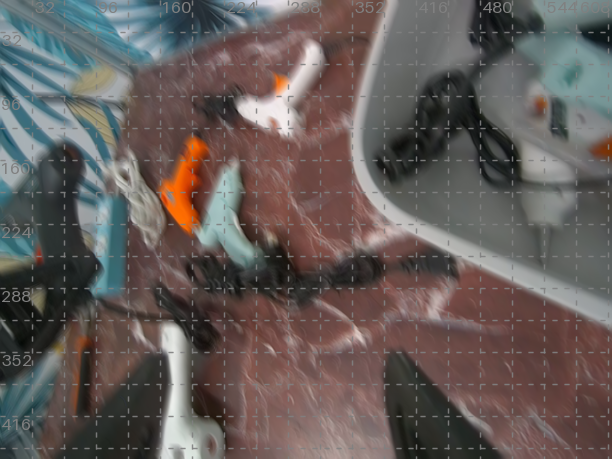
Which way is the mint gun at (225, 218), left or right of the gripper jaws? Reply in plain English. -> The answer is left.
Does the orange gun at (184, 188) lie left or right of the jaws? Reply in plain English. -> Left.
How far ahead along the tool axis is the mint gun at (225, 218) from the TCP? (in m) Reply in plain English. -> About 0.274 metres, forward only.
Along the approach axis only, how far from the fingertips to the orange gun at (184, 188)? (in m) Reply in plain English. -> 0.357 metres from the fingertips.
